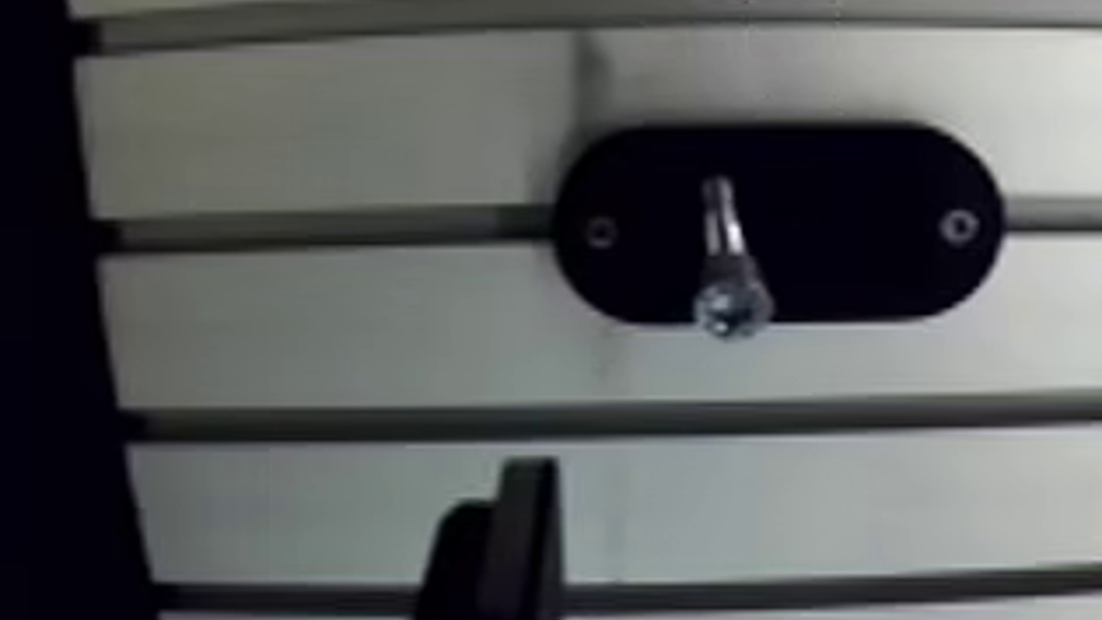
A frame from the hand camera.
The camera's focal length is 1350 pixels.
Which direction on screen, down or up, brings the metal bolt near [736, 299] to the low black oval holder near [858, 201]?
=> up
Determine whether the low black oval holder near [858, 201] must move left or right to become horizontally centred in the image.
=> left
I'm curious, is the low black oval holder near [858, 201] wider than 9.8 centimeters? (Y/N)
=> N
